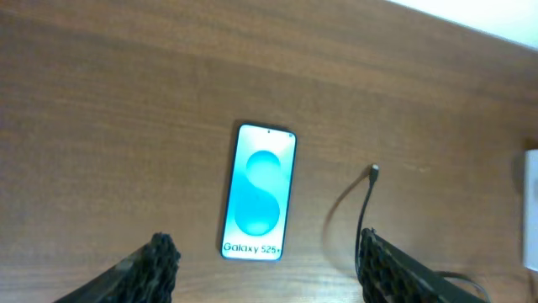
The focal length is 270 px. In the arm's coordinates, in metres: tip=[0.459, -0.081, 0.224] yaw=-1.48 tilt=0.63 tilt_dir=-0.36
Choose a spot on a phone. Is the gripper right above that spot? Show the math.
Phone: pixel (266, 146)
Spot straight below the gripper: (207, 200)
Gap right in the picture ≈ 0.067 m
Gap up in the picture ≈ 0.065 m
Picture right, in the arm's axes = (cos(yaw), sin(yaw)) = (cos(-1.48), sin(-1.48)) = (0.091, -0.996)
Picture up, in the arm's axes = (-sin(yaw), cos(yaw)) = (0.996, 0.091)
Move = gap right × picture right + gap up × picture up = 0.067 × (0.091, -0.996) + 0.065 × (0.996, 0.091) = (0.071, -0.061) m
Target = tip + move = (0.459, -0.081) + (0.071, -0.061) = (0.530, -0.142) m
Distance to move = √(0.071² + (-0.061)²) = 0.094 m
Lined up (within 0.02 m)? 0.094 ≥ 0.02, so no
